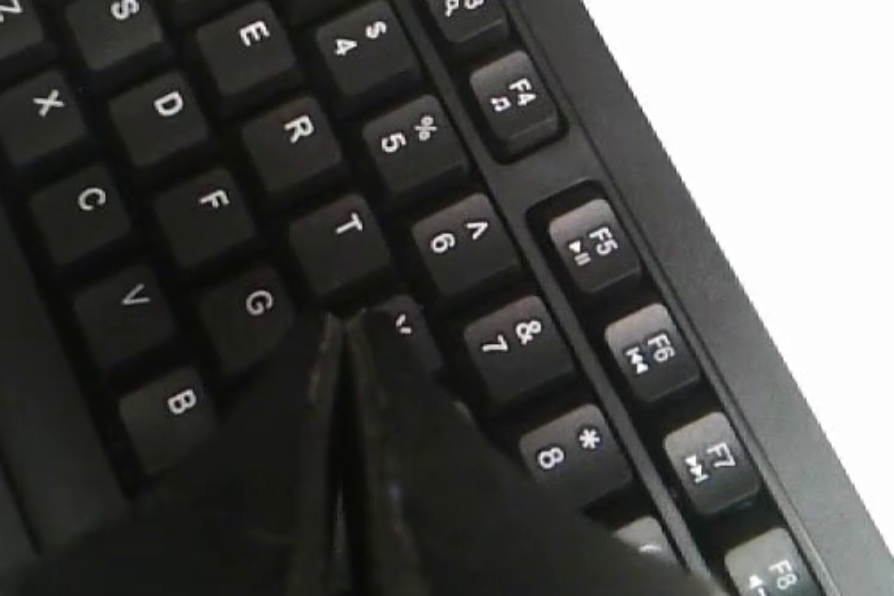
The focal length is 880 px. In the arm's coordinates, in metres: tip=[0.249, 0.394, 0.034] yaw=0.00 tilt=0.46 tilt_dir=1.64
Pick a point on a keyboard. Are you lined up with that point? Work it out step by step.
Keyboard: at (149, 70)
Spot straight below the gripper: (343, 396)
Gap right in the image ≈ -0.036 m
Gap up in the image ≈ 0.056 m
Image right, in the arm's axes = (cos(yaw), sin(yaw)) = (cos(0.00), sin(0.00)) = (1.000, 0.000)
Image up, in the arm's axes = (-sin(yaw), cos(yaw)) = (0.000, 1.000)
Move = gap right · image right + gap up · image up = -0.036 · (1.000, 0.000) + 0.056 · (0.000, 1.000) = (-0.036, 0.056) m
Goal = tip + move = (0.249, 0.394) + (-0.036, 0.056) = (0.213, 0.450) m
Length of the move = √((-0.036)² + 0.056²) = 0.067 m
Lined up (within 0.02 m)? 0.067 ≥ 0.02, so no
